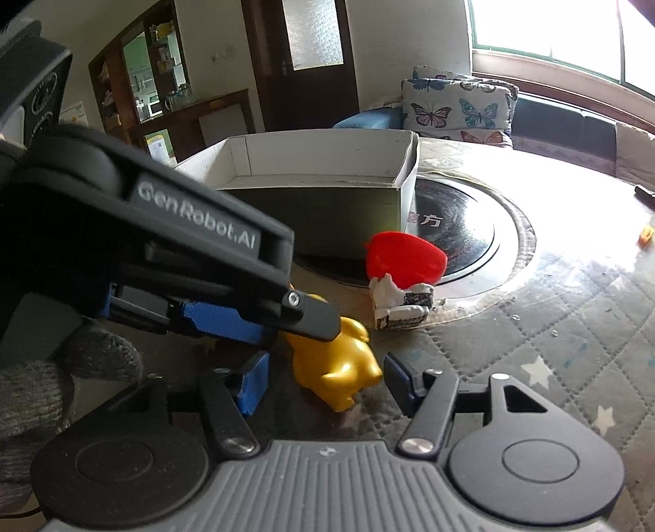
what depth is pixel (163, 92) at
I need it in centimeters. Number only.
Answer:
252.7
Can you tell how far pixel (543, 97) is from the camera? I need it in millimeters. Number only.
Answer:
1348
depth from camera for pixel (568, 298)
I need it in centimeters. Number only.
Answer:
19.2
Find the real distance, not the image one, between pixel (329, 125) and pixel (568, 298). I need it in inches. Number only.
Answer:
94.3
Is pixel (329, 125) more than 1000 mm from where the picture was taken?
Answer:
Yes
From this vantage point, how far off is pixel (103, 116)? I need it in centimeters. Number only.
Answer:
295.6
